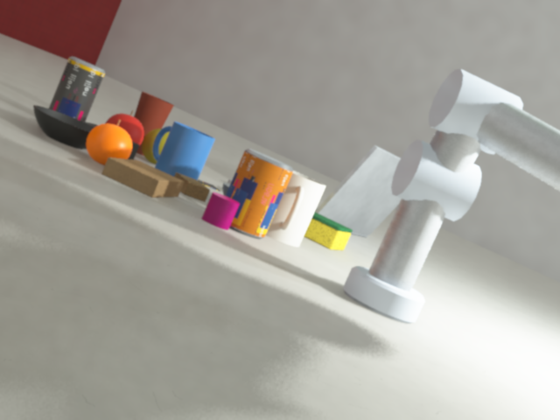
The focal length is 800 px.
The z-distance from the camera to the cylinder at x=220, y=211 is 1.1 metres.
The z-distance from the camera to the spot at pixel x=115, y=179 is 1.1 metres.
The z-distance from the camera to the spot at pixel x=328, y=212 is 1.6 metres.
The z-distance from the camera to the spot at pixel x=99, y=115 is 2.0 metres.
